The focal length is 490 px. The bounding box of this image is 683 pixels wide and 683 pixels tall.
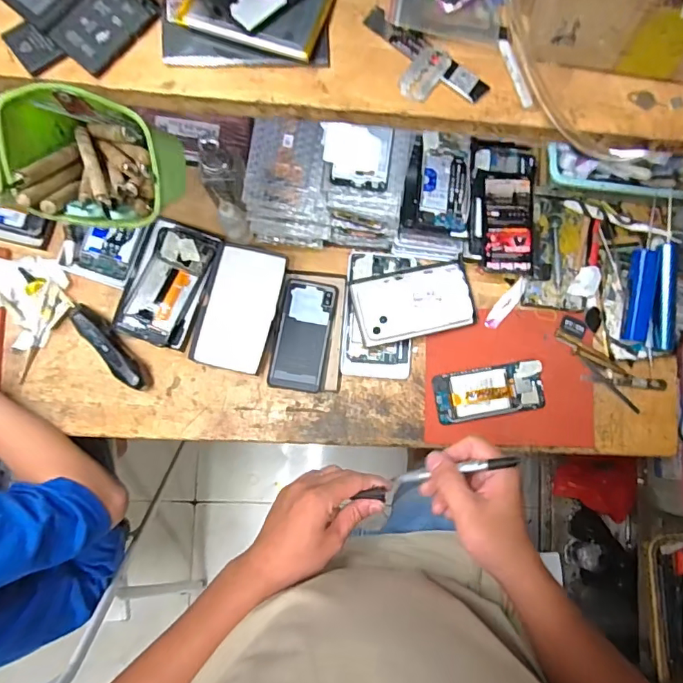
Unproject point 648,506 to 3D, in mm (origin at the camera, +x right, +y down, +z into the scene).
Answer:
(561, 301, 807)

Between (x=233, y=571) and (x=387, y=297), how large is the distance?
410 mm

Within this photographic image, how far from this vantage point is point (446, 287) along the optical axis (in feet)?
2.322

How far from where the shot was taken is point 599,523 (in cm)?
112.3

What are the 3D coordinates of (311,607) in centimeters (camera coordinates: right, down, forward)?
(-2.3, 20.7, 36.6)

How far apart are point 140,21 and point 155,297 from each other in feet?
1.351

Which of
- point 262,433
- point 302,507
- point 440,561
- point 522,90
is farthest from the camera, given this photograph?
point 262,433

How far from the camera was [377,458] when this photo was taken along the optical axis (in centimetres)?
137.1

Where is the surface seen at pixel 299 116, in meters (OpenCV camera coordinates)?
(-0.026, -0.155, 0.375)

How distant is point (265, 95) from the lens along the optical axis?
0.369 meters

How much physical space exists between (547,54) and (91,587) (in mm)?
909

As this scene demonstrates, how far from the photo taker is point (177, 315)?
2.405ft

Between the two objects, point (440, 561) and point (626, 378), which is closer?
point (440, 561)

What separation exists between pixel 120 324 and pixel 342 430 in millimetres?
335

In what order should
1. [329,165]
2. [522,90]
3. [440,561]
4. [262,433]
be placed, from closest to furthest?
1. [522,90]
2. [440,561]
3. [329,165]
4. [262,433]

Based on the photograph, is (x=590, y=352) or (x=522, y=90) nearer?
(x=522, y=90)

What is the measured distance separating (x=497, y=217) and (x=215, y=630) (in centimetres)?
61.1

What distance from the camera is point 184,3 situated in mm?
371

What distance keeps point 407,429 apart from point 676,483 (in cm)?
46.6

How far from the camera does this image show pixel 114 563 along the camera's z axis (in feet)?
2.779

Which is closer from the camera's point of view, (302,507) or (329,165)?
(302,507)

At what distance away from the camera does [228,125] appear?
78.0 cm

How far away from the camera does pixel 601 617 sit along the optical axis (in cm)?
100.0
